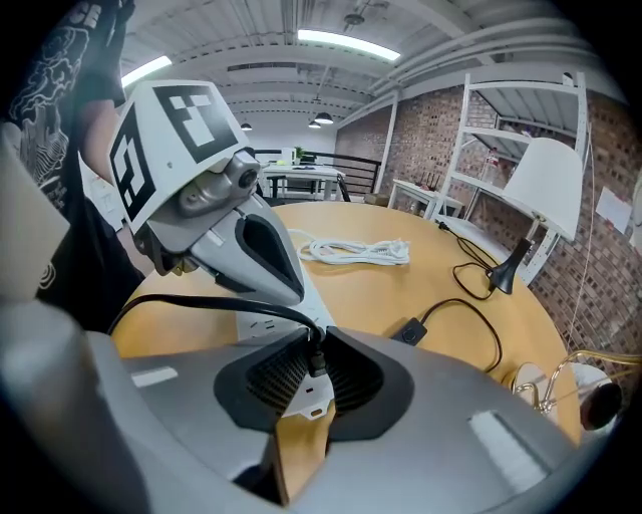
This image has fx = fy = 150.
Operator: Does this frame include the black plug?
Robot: Yes.
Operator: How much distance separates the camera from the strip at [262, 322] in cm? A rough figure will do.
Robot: Around 13 cm.
